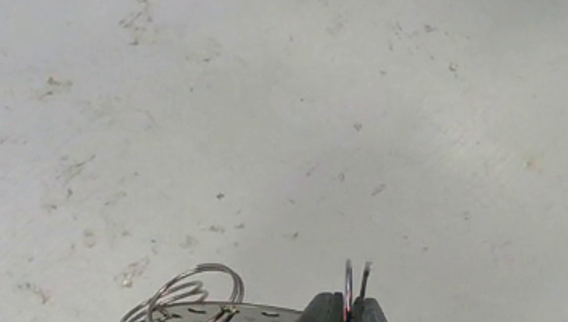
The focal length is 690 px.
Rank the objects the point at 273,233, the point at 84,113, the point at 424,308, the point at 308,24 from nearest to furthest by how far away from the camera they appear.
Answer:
the point at 424,308 → the point at 273,233 → the point at 84,113 → the point at 308,24

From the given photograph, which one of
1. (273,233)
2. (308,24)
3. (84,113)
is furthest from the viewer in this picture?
(308,24)

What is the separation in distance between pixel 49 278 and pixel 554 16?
36.0cm

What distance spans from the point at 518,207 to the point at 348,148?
0.108 m

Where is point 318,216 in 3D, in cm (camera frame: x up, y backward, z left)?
(-3.3, -39.9, -2.1)

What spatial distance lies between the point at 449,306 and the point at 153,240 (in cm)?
17.1

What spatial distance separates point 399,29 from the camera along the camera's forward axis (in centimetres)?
46.1

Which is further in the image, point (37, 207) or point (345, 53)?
point (345, 53)

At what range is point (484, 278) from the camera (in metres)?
0.377

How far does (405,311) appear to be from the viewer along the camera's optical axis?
0.369 metres

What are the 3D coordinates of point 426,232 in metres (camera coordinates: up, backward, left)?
(-0.041, -0.391, -0.083)

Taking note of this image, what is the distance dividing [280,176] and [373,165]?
5.6cm

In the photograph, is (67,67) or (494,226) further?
(67,67)

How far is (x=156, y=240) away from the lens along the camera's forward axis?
0.395 meters

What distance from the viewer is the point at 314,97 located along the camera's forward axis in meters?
0.437

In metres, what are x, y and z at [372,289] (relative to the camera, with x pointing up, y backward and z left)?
(-0.072, -0.376, -0.050)

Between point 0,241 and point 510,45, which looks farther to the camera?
point 510,45

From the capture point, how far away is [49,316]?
377 mm

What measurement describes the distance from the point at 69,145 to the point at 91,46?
0.233 ft

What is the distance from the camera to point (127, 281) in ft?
1.261

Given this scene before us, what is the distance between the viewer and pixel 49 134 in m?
0.431

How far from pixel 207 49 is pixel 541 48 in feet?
0.722

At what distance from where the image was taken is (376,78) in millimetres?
442
